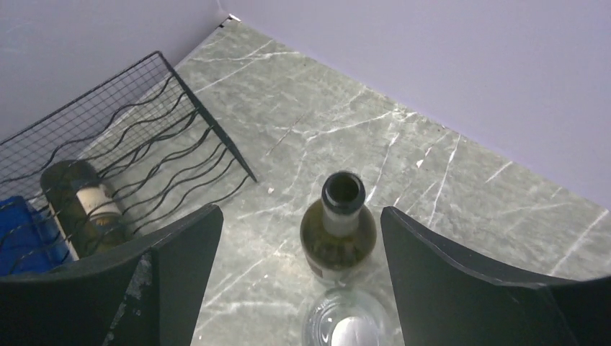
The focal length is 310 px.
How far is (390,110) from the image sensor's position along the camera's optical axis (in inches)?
22.58

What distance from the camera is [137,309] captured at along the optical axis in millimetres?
80

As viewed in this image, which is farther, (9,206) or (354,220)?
(9,206)

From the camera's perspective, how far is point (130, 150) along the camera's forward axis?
1.841ft

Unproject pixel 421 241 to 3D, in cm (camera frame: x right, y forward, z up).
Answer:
(3.4, 9.5, -2.1)

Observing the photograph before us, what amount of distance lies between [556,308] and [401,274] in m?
0.071

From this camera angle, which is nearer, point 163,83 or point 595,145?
point 595,145

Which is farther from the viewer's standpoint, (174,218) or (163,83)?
(163,83)

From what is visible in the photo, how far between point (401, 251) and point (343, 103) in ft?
1.628

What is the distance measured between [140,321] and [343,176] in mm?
146

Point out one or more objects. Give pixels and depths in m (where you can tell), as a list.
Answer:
- dark green wine bottle (339, 234): 0.259 m
- black wire wine rack (155, 137)

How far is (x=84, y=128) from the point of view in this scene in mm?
586

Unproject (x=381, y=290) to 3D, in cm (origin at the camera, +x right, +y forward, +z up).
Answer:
(10.1, 44.7, -17.1)

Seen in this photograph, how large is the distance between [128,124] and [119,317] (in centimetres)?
60.9

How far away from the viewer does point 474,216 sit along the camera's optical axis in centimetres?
48.5

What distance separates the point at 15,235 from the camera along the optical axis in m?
0.439

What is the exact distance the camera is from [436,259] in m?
0.083

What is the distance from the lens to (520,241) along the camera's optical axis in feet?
1.528
